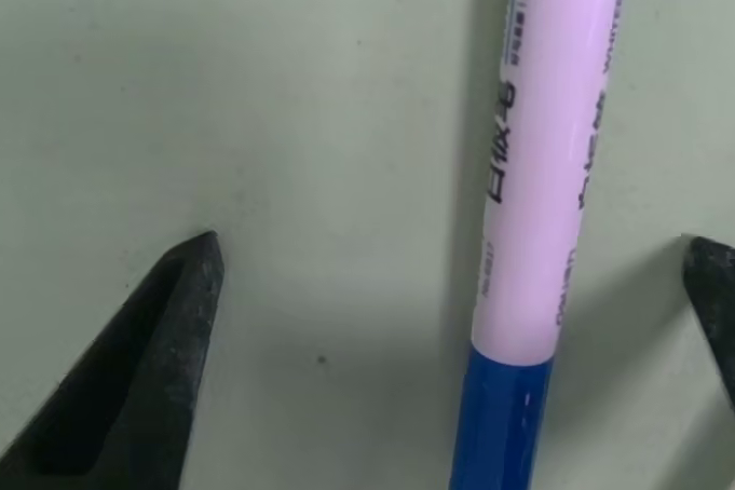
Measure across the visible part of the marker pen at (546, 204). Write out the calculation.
True span: about 1.5 cm
Edge pixels: (487, 198), (582, 209)
Apparent span = sqrt((582 - 487)^2 + (209 - 198)^2) = 96 px
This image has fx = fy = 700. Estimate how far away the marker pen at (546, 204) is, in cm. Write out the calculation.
Distance from the camera = focal length * true span / apparent span = 700 * 1.5 / 96 = 10.9 cm
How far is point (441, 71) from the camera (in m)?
0.110
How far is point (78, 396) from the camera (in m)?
0.084
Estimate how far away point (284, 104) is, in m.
0.111
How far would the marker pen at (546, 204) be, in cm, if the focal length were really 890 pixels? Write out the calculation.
Distance from the camera = focal length * true span / apparent span = 890 * 1.5 / 96 = 13.9 cm
